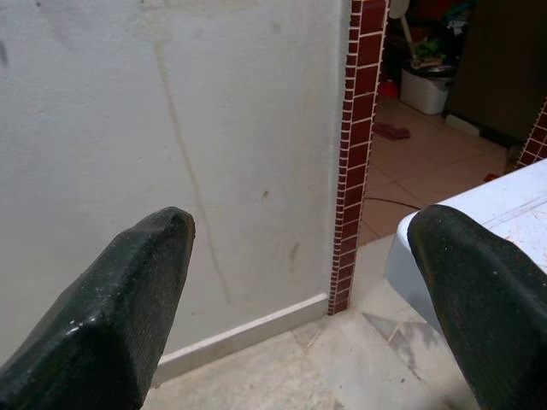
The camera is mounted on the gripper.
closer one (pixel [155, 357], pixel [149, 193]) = pixel [155, 357]
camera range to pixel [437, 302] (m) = 0.088
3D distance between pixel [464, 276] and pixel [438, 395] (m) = 0.933
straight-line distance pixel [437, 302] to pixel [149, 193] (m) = 0.571
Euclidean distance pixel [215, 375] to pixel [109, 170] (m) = 0.607
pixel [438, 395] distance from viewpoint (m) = 0.817
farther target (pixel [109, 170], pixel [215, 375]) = pixel [215, 375]
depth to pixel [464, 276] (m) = 0.075
